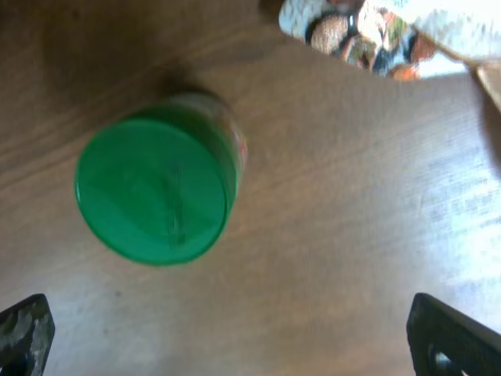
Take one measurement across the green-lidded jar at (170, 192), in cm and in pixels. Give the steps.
True size ≈ 6.2 cm
Endpoints: (132, 115), (201, 253)
Size in pixels = √((201 − 132)² + (253 − 115)²) = 154 px
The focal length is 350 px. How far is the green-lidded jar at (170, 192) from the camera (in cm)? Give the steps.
Distance = focal length × true size ÷ size in pixels = 350 × 6.2 ÷ 154 = 14.1 cm
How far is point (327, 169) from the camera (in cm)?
21.2
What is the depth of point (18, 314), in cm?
8.0
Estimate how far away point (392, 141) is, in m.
0.201
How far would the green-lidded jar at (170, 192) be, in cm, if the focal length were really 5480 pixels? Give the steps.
Distance = focal length × true size ÷ size in pixels = 5480 × 6.2 ÷ 154 = 220.6 cm
